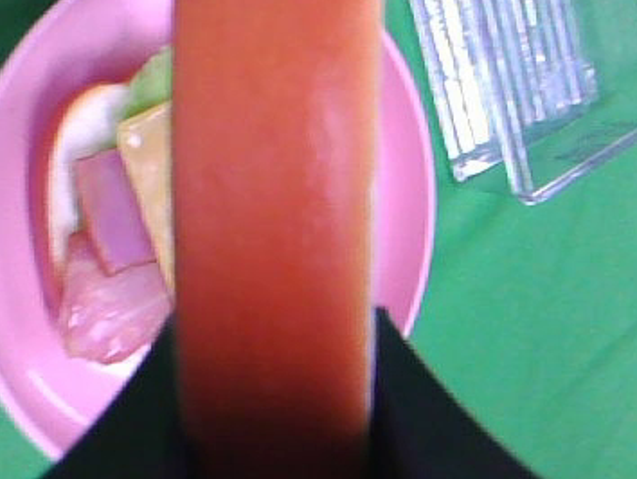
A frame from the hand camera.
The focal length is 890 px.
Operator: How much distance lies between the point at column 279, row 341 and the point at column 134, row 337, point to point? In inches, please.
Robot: 9
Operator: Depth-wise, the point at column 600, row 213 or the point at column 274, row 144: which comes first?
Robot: point at column 274, row 144
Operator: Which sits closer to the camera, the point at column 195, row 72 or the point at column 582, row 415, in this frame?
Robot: point at column 195, row 72
